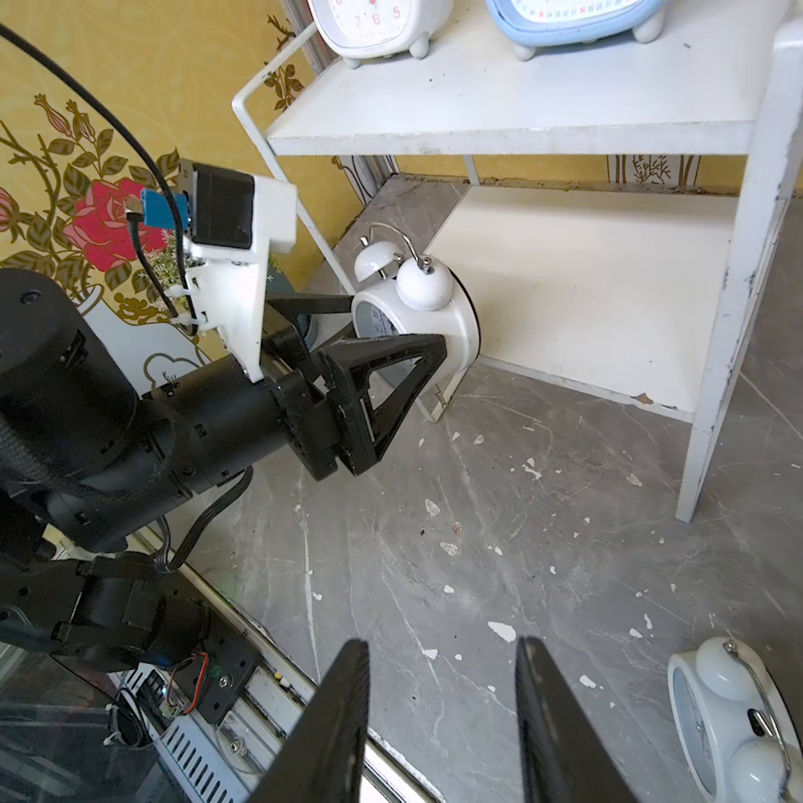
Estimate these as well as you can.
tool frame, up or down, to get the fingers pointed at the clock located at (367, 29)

Up

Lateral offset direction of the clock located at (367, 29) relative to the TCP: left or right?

Left

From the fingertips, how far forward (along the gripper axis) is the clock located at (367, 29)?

29.6 cm

